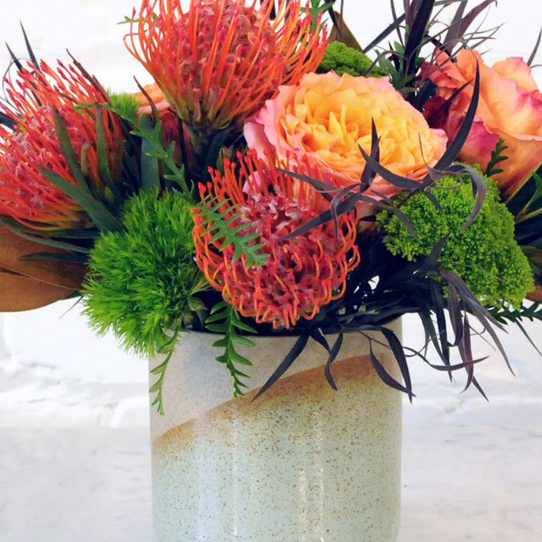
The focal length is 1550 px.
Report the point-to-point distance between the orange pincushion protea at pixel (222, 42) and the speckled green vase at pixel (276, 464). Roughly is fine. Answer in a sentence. The segment joining the orange pincushion protea at pixel (222, 42) and the speckled green vase at pixel (276, 464) has a length of 9 inches.
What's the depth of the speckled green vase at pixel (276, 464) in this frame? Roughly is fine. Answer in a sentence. Along the camera's viewing axis, the speckled green vase at pixel (276, 464) is 32 inches out.
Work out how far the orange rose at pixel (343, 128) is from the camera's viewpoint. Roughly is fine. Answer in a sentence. Measured from the camera, the orange rose at pixel (343, 128) is 29 inches away.
